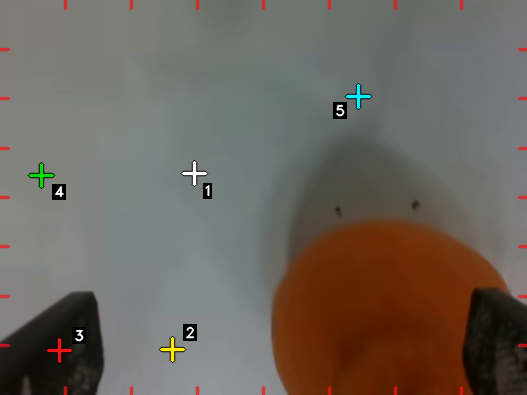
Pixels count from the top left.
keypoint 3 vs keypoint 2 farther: keypoint 2
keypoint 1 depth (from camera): 21.6 centimetres
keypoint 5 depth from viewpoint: 20.7 centimetres
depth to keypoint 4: 22.2 centimetres
